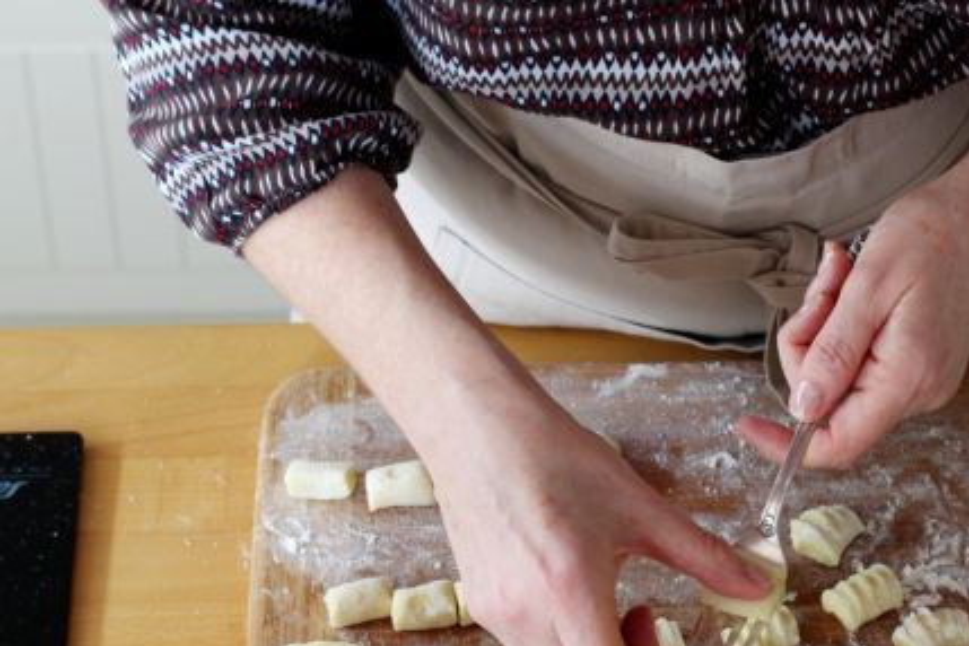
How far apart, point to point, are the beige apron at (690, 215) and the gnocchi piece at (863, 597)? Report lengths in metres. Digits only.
0.2
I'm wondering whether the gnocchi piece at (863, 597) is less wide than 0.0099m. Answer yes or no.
no
